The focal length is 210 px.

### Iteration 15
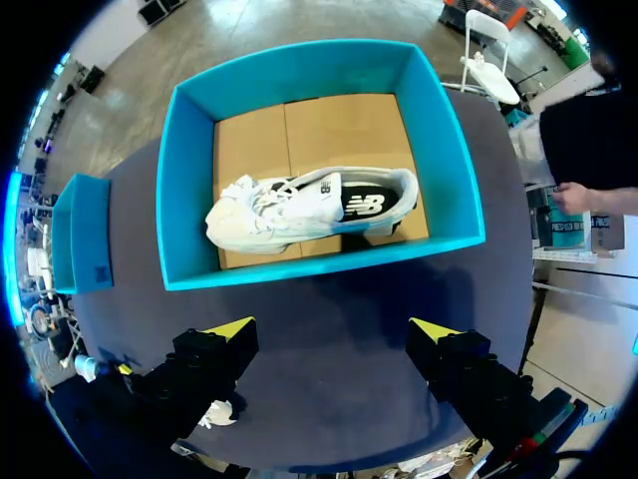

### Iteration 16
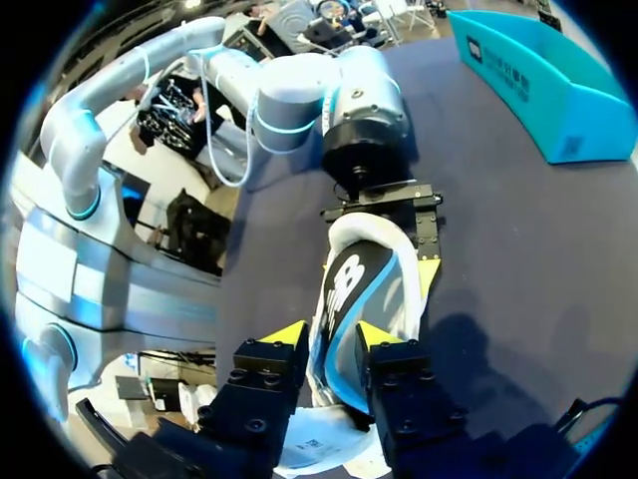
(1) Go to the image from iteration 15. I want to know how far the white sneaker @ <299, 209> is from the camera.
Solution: about 21.6 cm
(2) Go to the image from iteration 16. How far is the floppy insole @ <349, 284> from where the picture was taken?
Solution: about 13.9 cm
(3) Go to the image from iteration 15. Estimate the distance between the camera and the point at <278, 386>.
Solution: about 32.8 cm
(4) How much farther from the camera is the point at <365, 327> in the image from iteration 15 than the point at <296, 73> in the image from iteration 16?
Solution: 12.1 cm
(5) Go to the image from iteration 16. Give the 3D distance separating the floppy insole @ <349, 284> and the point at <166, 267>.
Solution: about 73.7 cm
